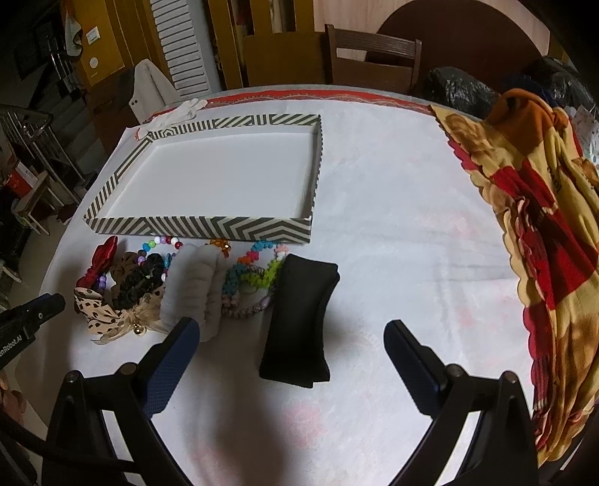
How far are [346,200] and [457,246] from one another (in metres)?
0.150

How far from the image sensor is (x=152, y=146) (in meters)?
0.349

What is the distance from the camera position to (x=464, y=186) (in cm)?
27.1

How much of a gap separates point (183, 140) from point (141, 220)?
22.4 cm

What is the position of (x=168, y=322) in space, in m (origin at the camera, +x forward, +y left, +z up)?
(0.168, 0.102, -0.056)

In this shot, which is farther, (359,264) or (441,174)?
(441,174)

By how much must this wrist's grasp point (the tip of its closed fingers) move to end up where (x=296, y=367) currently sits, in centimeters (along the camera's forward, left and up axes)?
(2.9, -0.4, -4.7)

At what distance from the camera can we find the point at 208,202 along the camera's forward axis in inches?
10.71

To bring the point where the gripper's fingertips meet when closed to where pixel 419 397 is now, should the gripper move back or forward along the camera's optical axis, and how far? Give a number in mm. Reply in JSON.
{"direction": "back", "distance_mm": 63}

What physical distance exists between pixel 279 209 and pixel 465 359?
0.261m

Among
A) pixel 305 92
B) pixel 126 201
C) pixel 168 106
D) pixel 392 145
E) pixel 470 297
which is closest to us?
pixel 470 297

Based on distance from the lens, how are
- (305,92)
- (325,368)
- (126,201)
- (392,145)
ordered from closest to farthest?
(325,368)
(126,201)
(392,145)
(305,92)

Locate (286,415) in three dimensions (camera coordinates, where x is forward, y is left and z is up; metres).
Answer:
(0.157, 0.003, -0.132)

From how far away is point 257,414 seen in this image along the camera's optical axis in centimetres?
15.8

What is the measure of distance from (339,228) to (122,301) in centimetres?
23.5

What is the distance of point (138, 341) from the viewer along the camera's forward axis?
19.1 centimetres

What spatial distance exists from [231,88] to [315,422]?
1219 millimetres

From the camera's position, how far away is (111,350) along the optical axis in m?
0.184

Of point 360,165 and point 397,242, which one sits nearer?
point 397,242

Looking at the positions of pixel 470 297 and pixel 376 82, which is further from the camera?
pixel 376 82

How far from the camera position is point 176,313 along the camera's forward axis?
16.5cm

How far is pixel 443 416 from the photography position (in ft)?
0.139

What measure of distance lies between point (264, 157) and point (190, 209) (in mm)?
130

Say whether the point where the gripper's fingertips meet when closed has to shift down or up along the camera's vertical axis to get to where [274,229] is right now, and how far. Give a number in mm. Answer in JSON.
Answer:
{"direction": "up", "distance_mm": 60}

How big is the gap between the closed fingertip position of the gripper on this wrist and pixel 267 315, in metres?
0.077

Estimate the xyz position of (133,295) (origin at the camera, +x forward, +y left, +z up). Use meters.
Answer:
(0.179, 0.148, -0.038)

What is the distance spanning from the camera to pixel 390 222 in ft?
0.797
